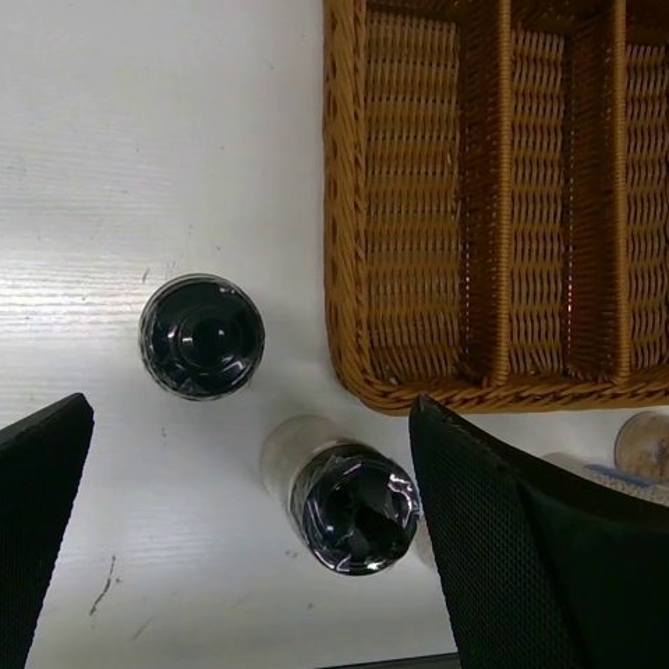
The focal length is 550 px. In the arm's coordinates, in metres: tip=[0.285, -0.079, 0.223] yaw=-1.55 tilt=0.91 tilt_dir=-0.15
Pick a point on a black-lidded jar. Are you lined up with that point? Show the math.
Black-lidded jar: at (202, 335)
Where the gripper would land if it went straight down: (210, 379)
Offset right in the image: about -0.004 m
Offset up in the image: about 0.019 m
Image right, in the arm's axes = (cos(yaw), sin(yaw)) = (cos(-1.55), sin(-1.55)) = (0.021, -1.000)
Image up, in the arm's axes = (-sin(yaw), cos(yaw)) = (1.000, 0.021)
Move = offset right * image right + offset up * image up = -0.004 * (0.021, -1.000) + 0.019 * (1.000, 0.021) = (0.019, 0.004) m
New position = tip + move = (0.285, -0.079) + (0.019, 0.004) = (0.304, -0.075) m
Length of the move = sqrt(0.019^2 + 0.004^2) = 0.019 m
Lined up (within 0.02 m)? 0.019 < 0.02, so yes
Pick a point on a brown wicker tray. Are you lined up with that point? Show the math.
Brown wicker tray: at (521, 145)
Where the gripper would land if it went straight down: (210, 379)
Offset right in the image: about 0.233 m
Offset up in the image: about 0.159 m
Image right, in the arm's axes = (cos(yaw), sin(yaw)) = (cos(-1.55), sin(-1.55)) = (0.021, -1.000)
Image up, in the arm's axes = (-sin(yaw), cos(yaw)) = (1.000, 0.021)
Move = offset right * image right + offset up * image up = 0.233 * (0.021, -1.000) + 0.159 * (1.000, 0.021) = (0.164, -0.230) m
New position = tip + move = (0.285, -0.079) + (0.164, -0.230) = (0.449, -0.309) m
Length of the move = sqrt(0.164^2 + (-0.230)^2) = 0.282 m
Lined up (within 0.02 m)? 0.282 >= 0.02, so no
